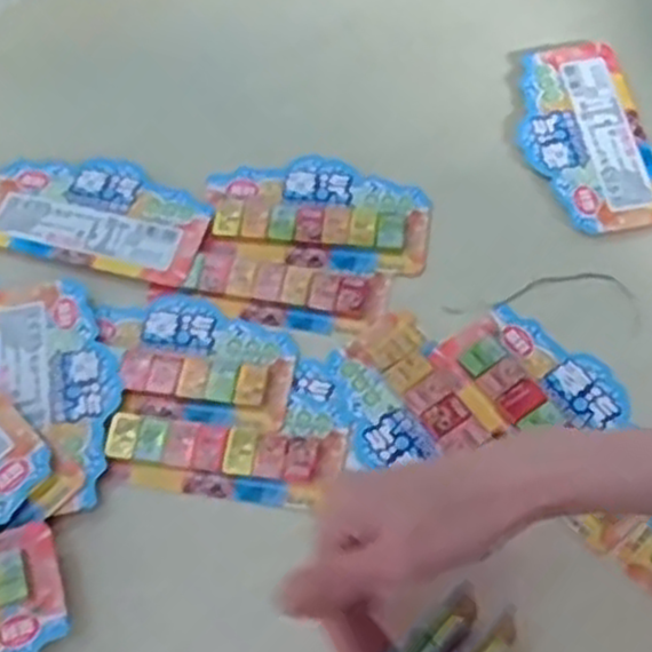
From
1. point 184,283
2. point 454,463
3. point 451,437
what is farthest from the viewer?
point 184,283

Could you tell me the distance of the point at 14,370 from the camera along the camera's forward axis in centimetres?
50.7

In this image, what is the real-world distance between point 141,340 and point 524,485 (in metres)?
0.261

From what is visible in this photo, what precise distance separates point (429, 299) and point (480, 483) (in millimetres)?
183

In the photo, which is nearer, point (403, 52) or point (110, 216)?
point (110, 216)

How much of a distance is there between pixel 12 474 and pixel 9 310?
0.109 m

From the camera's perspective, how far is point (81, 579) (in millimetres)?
458

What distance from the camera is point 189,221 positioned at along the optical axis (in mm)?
546

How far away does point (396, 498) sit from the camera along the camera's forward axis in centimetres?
36.4

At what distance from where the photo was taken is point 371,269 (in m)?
0.537

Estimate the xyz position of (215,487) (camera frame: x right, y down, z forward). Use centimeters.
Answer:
(-6.2, 9.0, 48.0)

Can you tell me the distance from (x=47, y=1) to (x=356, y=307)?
31.7 cm

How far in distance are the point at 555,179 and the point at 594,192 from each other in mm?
26

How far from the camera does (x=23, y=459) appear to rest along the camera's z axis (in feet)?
1.544

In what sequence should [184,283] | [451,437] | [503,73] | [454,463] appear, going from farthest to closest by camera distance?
1. [503,73]
2. [184,283]
3. [451,437]
4. [454,463]

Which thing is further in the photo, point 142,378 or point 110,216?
point 110,216

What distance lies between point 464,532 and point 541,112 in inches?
12.89

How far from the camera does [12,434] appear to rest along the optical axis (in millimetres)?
479

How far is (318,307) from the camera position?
52.2 centimetres

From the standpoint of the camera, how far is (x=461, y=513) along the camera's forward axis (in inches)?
14.11

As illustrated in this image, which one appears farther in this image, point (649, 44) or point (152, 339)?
point (649, 44)

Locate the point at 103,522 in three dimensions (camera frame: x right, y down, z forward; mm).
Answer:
(-122, 108, 474)

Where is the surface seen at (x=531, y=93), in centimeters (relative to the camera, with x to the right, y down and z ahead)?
(13.8, -15.6, 58.1)
